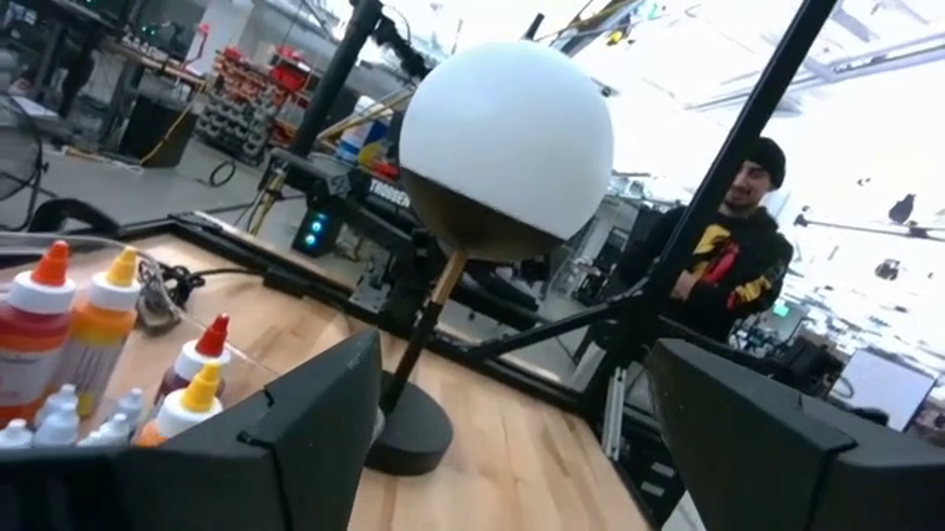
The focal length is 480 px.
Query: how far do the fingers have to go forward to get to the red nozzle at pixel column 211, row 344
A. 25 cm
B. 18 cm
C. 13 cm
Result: B. 18 cm
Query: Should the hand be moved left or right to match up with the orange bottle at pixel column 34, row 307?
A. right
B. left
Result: B. left
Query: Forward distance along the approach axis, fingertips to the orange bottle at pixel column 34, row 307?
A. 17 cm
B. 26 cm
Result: A. 17 cm
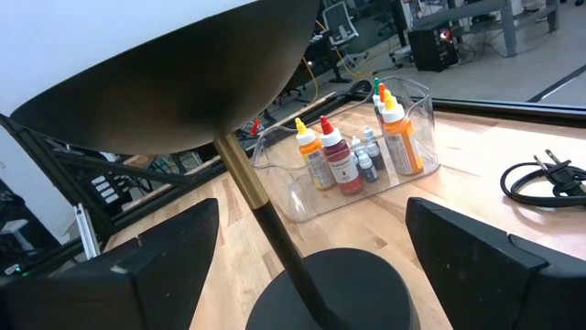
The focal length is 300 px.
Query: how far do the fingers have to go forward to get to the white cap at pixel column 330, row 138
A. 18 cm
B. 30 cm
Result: B. 30 cm
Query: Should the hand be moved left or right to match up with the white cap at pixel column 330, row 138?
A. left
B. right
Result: B. right
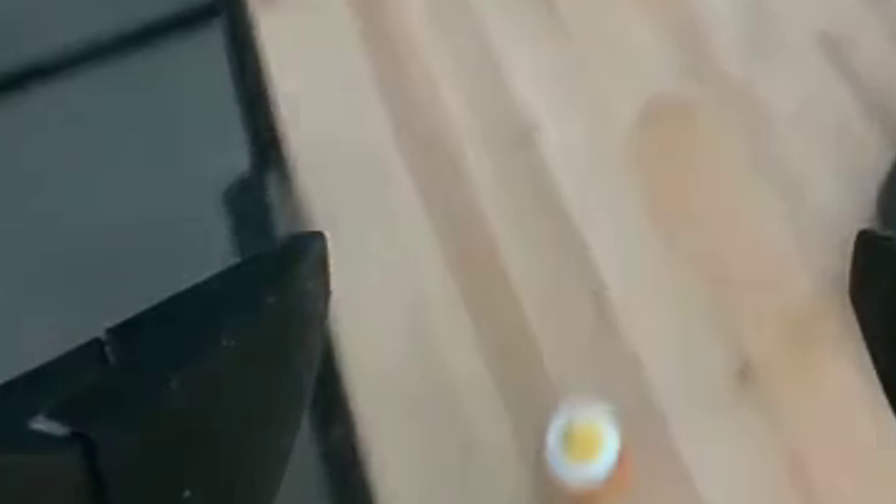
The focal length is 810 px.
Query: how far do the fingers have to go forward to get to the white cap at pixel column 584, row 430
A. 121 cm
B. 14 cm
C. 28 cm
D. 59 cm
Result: B. 14 cm
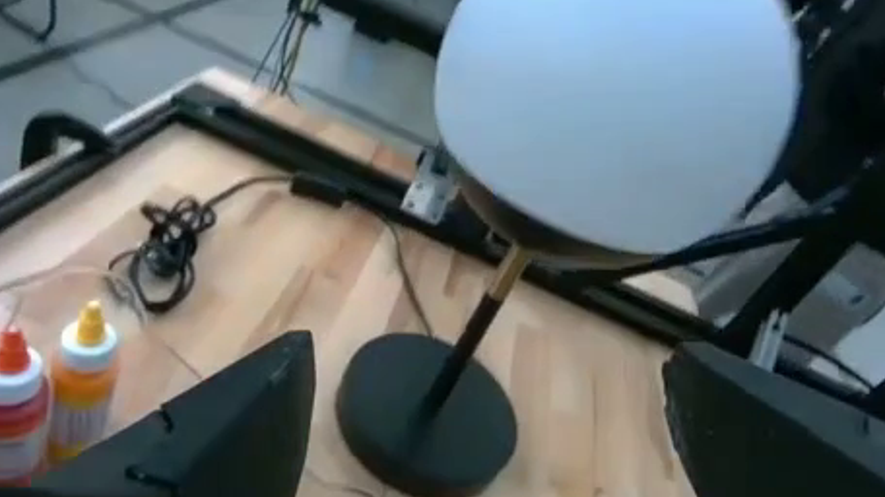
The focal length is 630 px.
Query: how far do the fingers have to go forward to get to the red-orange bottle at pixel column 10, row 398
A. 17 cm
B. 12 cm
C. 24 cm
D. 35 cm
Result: A. 17 cm
